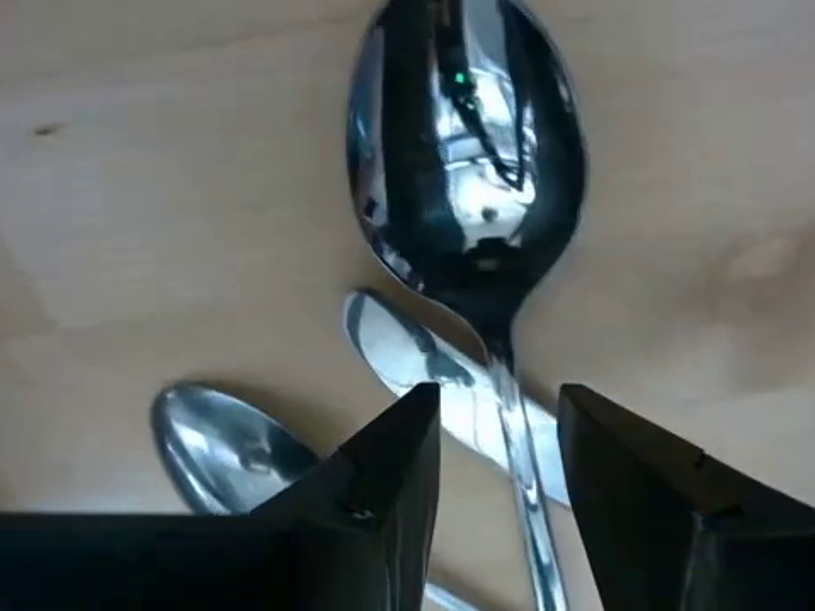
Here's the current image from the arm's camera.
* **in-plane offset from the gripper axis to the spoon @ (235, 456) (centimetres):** left: 5.7; down: 2.3
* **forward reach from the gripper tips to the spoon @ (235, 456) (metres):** 0.015
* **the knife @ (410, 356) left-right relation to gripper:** left
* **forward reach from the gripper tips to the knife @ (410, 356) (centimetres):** 1.4
